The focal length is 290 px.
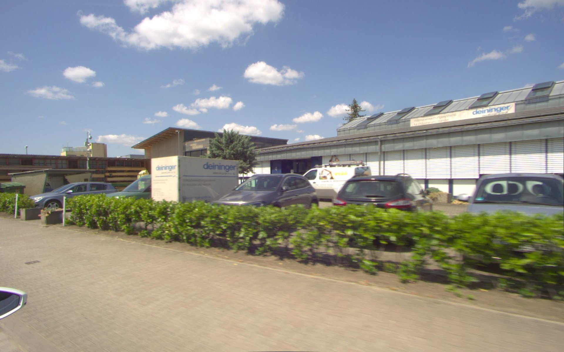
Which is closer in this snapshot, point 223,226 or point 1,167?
point 223,226

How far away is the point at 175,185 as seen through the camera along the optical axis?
854 cm

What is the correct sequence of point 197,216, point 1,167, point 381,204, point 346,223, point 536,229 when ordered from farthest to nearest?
point 1,167 → point 197,216 → point 381,204 → point 346,223 → point 536,229

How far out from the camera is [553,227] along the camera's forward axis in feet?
10.4

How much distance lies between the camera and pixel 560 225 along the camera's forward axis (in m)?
3.31

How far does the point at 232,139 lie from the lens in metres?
19.9

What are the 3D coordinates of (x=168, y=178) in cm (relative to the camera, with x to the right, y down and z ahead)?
(-344, -8, 873)

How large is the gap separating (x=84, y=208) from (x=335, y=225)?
8.23 metres

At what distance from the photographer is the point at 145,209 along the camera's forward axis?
24.4 ft

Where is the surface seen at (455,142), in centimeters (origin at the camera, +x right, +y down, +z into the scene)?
(790, -171, 1316)

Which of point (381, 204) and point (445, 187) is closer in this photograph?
point (381, 204)

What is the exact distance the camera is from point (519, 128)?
1141cm

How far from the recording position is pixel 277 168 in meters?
23.3

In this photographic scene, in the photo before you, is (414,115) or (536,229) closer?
(536,229)

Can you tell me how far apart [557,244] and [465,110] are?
781 inches

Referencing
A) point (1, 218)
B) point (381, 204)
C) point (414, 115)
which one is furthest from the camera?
point (414, 115)

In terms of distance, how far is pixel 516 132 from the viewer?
11499mm

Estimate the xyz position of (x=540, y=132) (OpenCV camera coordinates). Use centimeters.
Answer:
(981, -178, 1096)

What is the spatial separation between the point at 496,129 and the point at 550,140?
1.77 metres

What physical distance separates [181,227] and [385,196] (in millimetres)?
4366

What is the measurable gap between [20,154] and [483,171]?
54.5 metres

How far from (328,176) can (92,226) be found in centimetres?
1071

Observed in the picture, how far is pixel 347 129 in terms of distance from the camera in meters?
27.3
